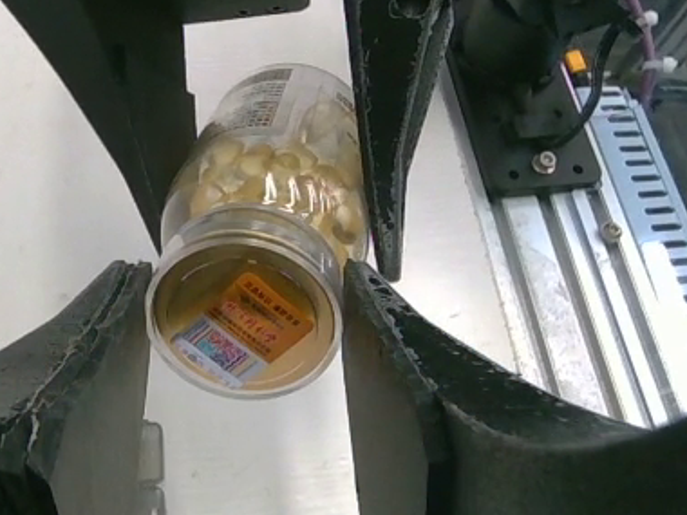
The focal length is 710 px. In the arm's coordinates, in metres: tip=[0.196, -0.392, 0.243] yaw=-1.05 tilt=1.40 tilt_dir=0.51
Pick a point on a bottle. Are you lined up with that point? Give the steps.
Bottle: pixel (266, 219)
Going straight down, the gripper lands at: (248, 280)
Error right in the image ≈ 0.003 m
Error up in the image ≈ 0.007 m
Image right, in the arm's axes = (cos(yaw), sin(yaw)) = (cos(-1.05), sin(-1.05)) = (0.498, -0.867)
Image up, in the arm's axes = (-sin(yaw), cos(yaw)) = (0.867, 0.498)
Move = error right × image right + error up × image up = 0.003 × (0.498, -0.867) + 0.007 × (0.867, 0.498) = (0.008, 0.001) m
Goal = tip + move = (0.196, -0.392) + (0.008, 0.001) = (0.204, -0.391) m
Distance to move = √(0.008² + 0.001²) = 0.008 m
Lined up (within 0.02 m)? 0.008 < 0.02, so yes
